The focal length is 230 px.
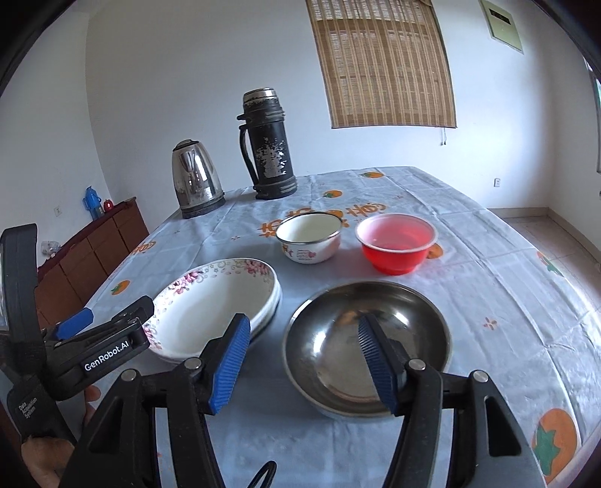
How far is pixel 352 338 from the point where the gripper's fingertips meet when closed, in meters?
0.093

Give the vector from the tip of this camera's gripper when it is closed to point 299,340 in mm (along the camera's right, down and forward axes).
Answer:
(-4, 32, 54)

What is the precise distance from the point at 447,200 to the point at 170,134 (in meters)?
2.229

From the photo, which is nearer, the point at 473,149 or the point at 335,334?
the point at 335,334

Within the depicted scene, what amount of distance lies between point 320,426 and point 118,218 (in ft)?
8.370

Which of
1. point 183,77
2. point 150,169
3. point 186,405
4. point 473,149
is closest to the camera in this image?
point 186,405

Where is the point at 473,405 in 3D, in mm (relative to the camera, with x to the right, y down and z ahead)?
(57, 49, 49)

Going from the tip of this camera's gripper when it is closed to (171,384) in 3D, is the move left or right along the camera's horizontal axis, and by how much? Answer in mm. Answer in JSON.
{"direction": "left", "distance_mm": 47}

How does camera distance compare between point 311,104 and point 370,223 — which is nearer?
point 370,223

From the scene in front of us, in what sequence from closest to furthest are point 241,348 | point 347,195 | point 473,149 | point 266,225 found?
point 241,348 → point 266,225 → point 347,195 → point 473,149

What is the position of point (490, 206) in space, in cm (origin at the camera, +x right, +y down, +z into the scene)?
(206.5, -57.2, 187.2)

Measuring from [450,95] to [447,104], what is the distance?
10.2cm

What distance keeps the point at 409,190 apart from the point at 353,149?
1.398 metres

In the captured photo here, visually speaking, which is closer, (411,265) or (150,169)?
(411,265)

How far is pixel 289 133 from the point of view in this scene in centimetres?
169.9

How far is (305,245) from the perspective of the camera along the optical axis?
31.7 cm

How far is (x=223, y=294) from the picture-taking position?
0.299 m

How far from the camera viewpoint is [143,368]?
0.713ft

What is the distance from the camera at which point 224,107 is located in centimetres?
156.3

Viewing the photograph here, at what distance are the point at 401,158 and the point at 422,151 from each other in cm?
22.1

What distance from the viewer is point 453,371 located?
0.166 m

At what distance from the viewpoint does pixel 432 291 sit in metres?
0.259

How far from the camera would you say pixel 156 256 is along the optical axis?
48.4cm

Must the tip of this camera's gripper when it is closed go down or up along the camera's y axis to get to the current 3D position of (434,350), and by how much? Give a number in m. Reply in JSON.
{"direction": "down", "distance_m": 0.032}

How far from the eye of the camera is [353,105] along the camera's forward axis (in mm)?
1567

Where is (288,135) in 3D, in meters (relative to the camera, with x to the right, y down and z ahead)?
(-0.120, -1.012, 1.711)

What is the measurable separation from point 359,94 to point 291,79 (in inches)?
22.20
